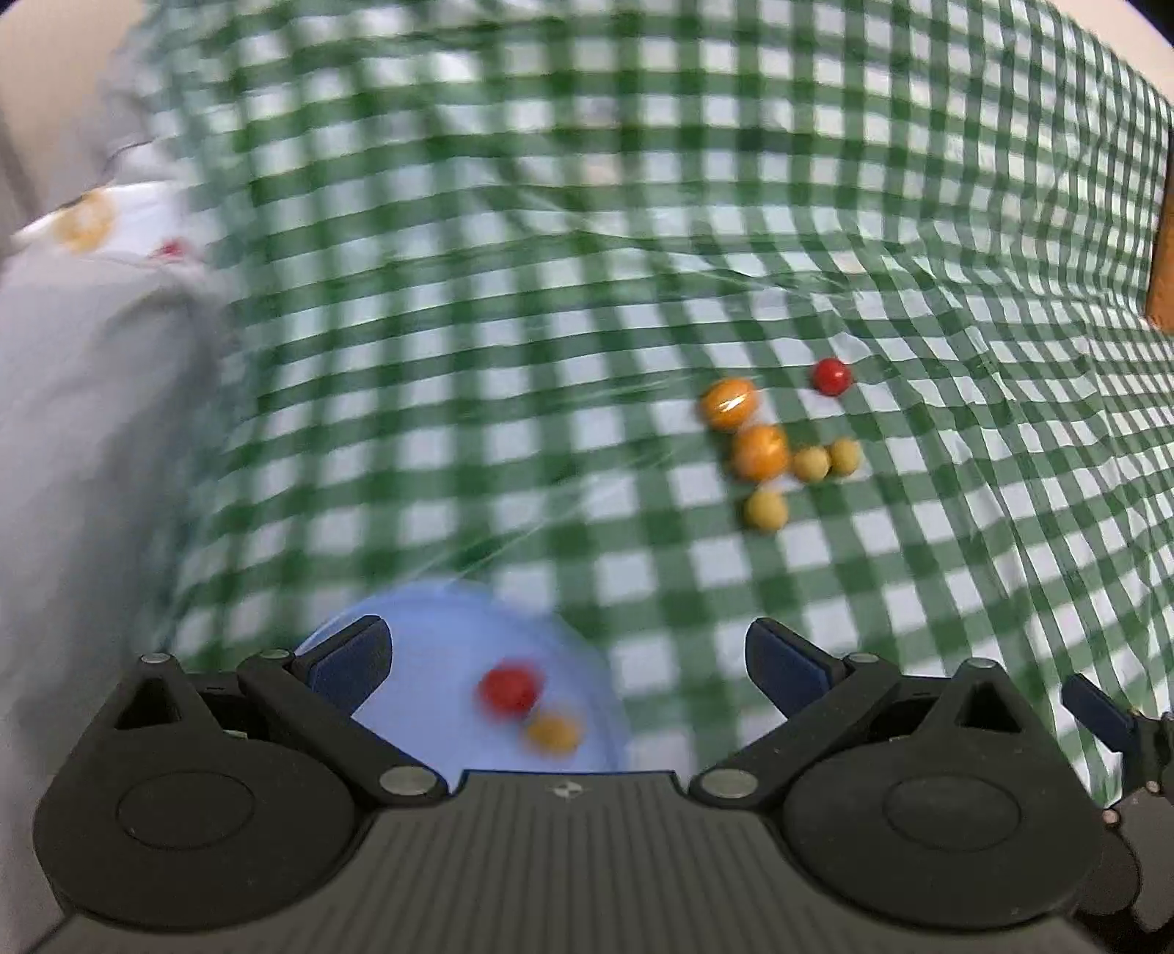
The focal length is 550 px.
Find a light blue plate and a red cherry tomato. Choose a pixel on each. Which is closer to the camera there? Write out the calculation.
Light blue plate: pixel (450, 630), depth ≈ 29.2 cm
Red cherry tomato: pixel (511, 687), depth ≈ 26.5 cm
Depths: 26.5 < 29.2
Closer: red cherry tomato
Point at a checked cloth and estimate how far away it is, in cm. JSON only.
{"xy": [503, 230], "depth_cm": 45.4}
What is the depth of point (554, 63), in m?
0.371
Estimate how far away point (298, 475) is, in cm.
35.8
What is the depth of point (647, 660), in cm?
29.6
